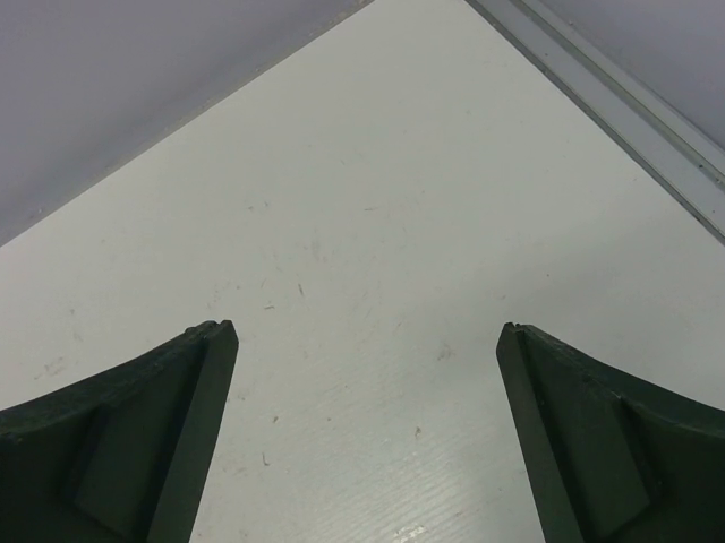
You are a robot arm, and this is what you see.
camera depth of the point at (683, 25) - 32.3 centimetres.
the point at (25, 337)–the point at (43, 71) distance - 26.8 centimetres.
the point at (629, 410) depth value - 7.9 centimetres.
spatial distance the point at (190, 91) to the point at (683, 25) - 48.6 centimetres.
